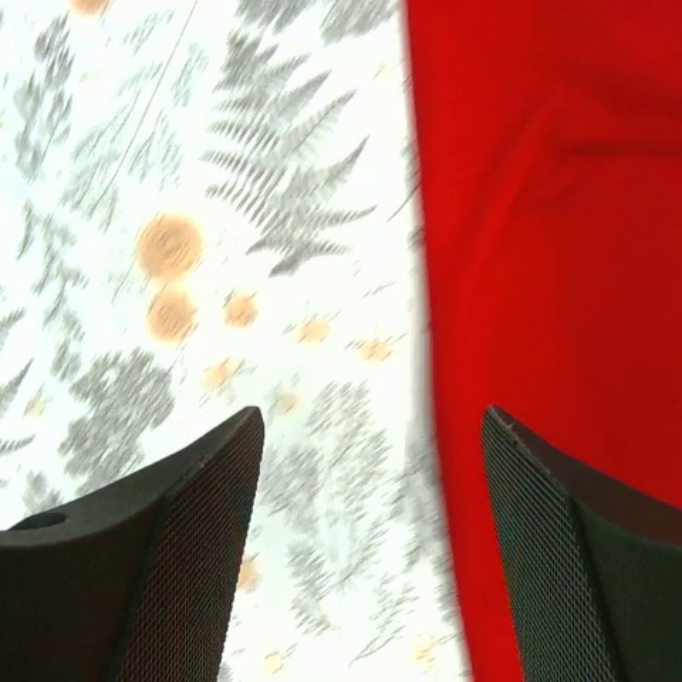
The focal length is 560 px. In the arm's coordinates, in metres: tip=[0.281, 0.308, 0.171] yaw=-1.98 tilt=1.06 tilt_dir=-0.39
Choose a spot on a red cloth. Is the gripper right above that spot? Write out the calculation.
Red cloth: at (625, 152)
Going straight down, the gripper lands at: (385, 437)
Error right in the picture: about 0.133 m
Error up in the picture: about 0.154 m
Picture right, in the arm's axes = (cos(yaw), sin(yaw)) = (cos(-1.98), sin(-1.98)) = (-0.398, -0.917)
Picture up, in the arm's axes = (-sin(yaw), cos(yaw)) = (0.917, -0.398)
Move = error right * picture right + error up * picture up = 0.133 * (-0.398, -0.917) + 0.154 * (0.917, -0.398) = (0.088, -0.183) m
New position = tip + move = (0.281, 0.308) + (0.088, -0.183) = (0.369, 0.125) m
Distance to move = sqrt(0.088^2 + (-0.183)^2) = 0.203 m
Lined up (within 0.02 m)? 0.203 >= 0.02, so no
